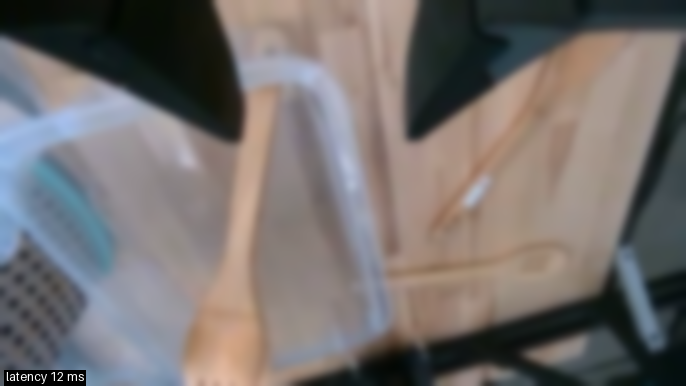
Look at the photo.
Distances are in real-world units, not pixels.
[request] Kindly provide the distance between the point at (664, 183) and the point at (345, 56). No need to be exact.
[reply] About 0.47m.
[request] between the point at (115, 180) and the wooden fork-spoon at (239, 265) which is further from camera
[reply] The point at (115, 180).
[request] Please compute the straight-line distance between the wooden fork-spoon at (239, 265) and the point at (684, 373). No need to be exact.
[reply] About 0.61m.
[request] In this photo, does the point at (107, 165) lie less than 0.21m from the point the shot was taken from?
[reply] No.
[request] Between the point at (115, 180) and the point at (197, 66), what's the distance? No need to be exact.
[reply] About 0.36m.
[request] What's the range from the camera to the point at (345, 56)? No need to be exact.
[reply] About 0.37m.
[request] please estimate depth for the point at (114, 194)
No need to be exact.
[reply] About 0.41m.
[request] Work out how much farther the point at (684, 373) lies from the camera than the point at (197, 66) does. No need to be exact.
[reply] About 0.47m.
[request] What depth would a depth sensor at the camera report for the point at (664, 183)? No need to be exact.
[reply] About 0.54m.
